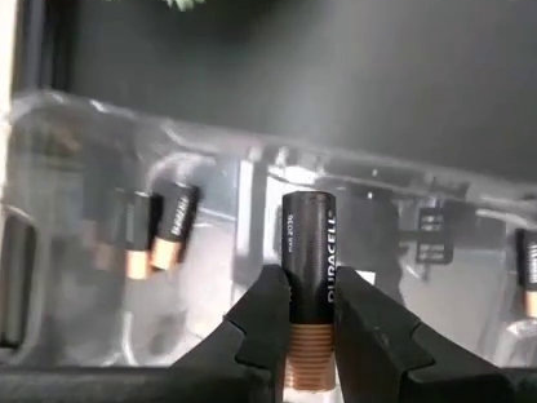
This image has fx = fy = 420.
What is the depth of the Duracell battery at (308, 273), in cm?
10.1
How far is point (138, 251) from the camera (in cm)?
24.6
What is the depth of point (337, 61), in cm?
23.7
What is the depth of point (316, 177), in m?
0.243
